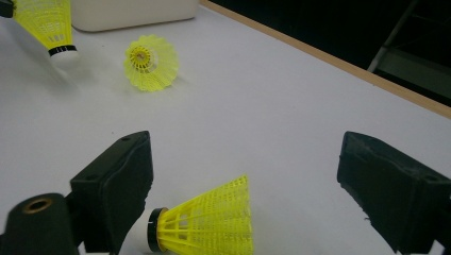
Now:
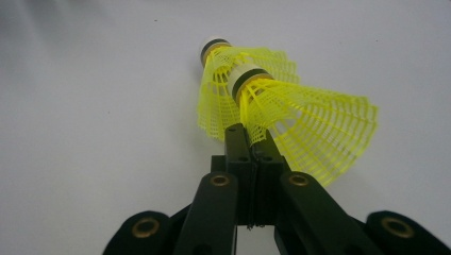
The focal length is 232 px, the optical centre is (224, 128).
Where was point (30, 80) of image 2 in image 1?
[17, 69]
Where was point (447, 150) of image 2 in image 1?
[265, 93]
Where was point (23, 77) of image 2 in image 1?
[12, 68]
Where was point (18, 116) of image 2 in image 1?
[10, 83]
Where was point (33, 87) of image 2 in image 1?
[19, 72]
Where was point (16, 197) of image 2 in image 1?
[11, 114]
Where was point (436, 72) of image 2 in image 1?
[266, 66]
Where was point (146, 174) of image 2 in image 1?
[94, 104]
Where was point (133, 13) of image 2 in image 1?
[88, 42]
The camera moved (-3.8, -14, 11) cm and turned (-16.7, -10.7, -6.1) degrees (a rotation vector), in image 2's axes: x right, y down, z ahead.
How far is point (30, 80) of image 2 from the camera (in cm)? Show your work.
In image 1: (17, 69)
Lens distortion: small
Without the rotation = (17, 69) rotated by (16.7, 10.7, 6.1) degrees = (74, -17)
Parallax in y = -17 - 80 = -97 px
Pixels from centre = -17 - 128 = -145 px
Depth = (focal length * move down - pixels from centre * move ahead) / parallax = (232 * (-14) - (-145) * 11) / (-97) = (-3248 - (-1595)) / (-97) = -1653 / (-97) = 17.0 cm
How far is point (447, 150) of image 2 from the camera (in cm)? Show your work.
In image 1: (265, 93)
Lens distortion: small
Without the rotation = (265, 93) rotated by (16.7, 10.7, 6.1) degrees = (326, 22)
Parallax in y = 22 - 150 = -128 px
Pixels from centre = 22 - 128 = -106 px
Depth = (focal length * move down - pixels from centre * move ahead) / parallax = (232 * (-14) - (-106) * 11) / (-128) = (-3248 - (-1166)) / (-128) = -2082 / (-128) = 16.3 cm
